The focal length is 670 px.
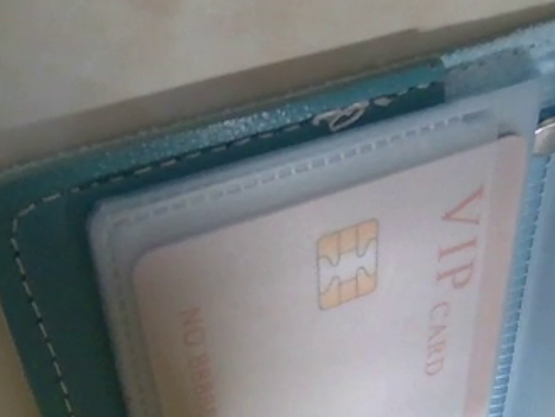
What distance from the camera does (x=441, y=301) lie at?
0.095 metres

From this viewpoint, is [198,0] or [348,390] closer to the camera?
[198,0]

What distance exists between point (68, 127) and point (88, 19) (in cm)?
1.1

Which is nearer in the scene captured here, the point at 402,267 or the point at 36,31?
the point at 36,31

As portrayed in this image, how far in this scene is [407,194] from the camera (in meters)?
0.085

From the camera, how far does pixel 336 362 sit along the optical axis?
0.299 feet

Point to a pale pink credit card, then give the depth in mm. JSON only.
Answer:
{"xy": [353, 350], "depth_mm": 91}

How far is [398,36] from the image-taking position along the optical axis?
0.085 metres

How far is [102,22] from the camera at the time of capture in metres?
0.067

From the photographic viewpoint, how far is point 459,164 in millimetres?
86

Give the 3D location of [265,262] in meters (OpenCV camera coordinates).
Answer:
(-0.001, 0.006, 0.079)

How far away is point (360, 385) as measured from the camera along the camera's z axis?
0.313 ft

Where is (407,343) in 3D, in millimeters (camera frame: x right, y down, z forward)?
(18, 19, 96)

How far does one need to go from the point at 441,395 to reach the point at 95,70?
0.073 m

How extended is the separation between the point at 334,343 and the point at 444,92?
0.035 m

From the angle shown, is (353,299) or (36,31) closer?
(36,31)

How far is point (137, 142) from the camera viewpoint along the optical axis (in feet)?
0.236
